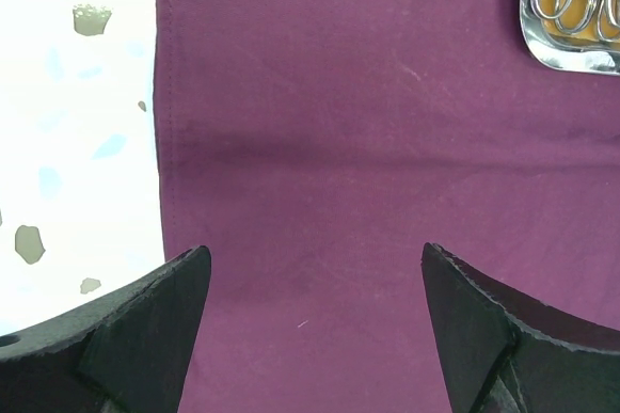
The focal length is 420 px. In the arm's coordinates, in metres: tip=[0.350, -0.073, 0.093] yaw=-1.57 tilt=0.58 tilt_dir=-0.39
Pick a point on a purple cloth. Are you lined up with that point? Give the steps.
Purple cloth: pixel (358, 112)
Going straight down, the gripper lands at: (286, 182)
Error right in the image ≈ 0.038 m
Error up in the image ≈ 0.036 m
Image right, in the arm's axes = (cos(yaw), sin(yaw)) = (cos(-1.57), sin(-1.57)) = (0.001, -1.000)
Image up, in the arm's axes = (-sin(yaw), cos(yaw)) = (1.000, 0.001)
Move = error right × image right + error up × image up = 0.038 × (0.001, -1.000) + 0.036 × (1.000, 0.001) = (0.036, -0.038) m
Goal = tip + move = (0.350, -0.073) + (0.036, -0.038) = (0.386, -0.111) m
Distance to move = √(0.036² + (-0.038)²) = 0.052 m
Lined up (within 0.02 m)? 0.052 ≥ 0.02, so no
